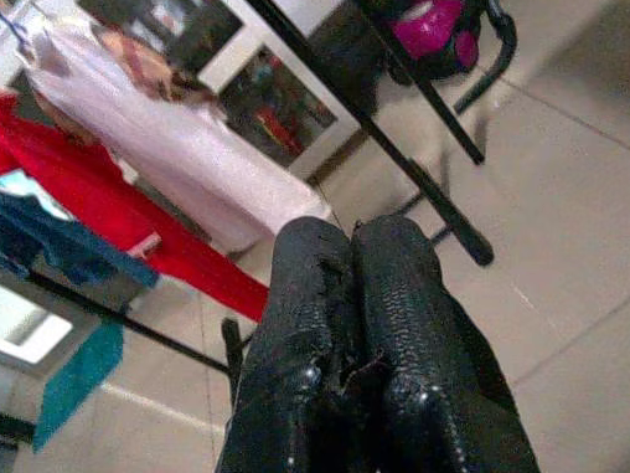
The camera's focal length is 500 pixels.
**Question:** Is it the case that the spot at pixel (221,221) is closer to the camera than the spot at pixel (360,231)?
**Answer:** nope

**Question:** I need to know which of the spot at pixel (175,94) and the spot at pixel (328,365) is farther from the camera.
**Answer:** the spot at pixel (175,94)

**Question:** Between the spot at pixel (202,152) and the spot at pixel (342,260), which is nearer the lens?
**Answer:** the spot at pixel (342,260)

**Question:** How far back from the lens is the spot at pixel (92,200)? In m, please.
**Answer:** around 0.787 m

**Question:** How far do you reckon the spot at pixel (92,200) is from the spot at pixel (221,221)? In m, please.
**Answer:** around 0.236 m

